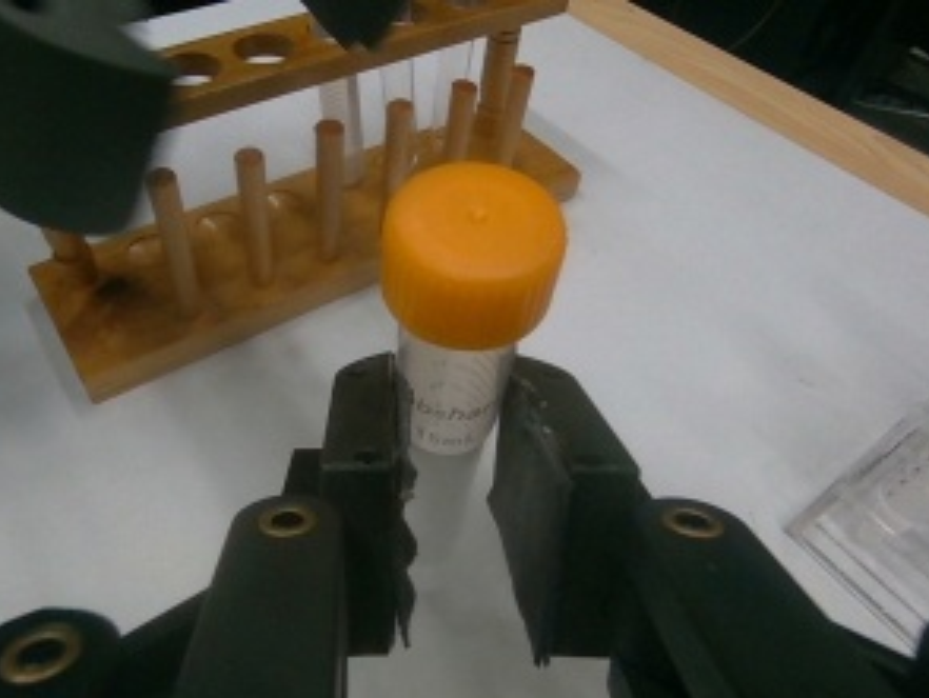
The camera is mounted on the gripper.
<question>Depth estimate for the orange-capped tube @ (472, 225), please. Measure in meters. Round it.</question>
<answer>0.06 m from the camera.</answer>
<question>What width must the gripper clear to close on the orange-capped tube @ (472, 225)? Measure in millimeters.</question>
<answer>I'd say 15 mm.</answer>
